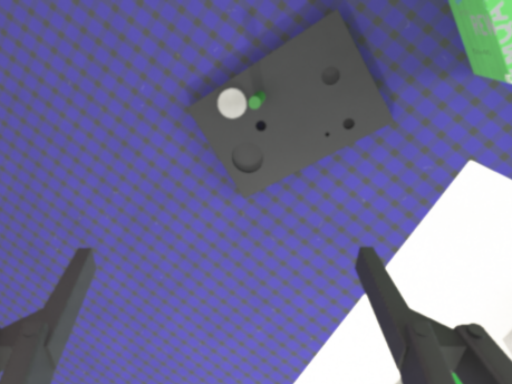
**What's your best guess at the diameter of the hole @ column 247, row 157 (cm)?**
3.5 cm

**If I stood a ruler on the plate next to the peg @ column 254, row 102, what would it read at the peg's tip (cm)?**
3.8 cm

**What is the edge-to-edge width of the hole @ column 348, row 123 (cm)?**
1.1 cm

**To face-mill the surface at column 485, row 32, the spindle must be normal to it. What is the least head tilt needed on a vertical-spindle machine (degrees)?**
90 degrees

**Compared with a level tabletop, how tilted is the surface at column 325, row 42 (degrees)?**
0 degrees

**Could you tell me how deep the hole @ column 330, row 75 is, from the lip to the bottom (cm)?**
0.6 cm

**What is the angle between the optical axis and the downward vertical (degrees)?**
23 degrees

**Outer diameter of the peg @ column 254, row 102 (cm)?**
1.1 cm

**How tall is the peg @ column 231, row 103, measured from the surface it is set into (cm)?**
0.6 cm

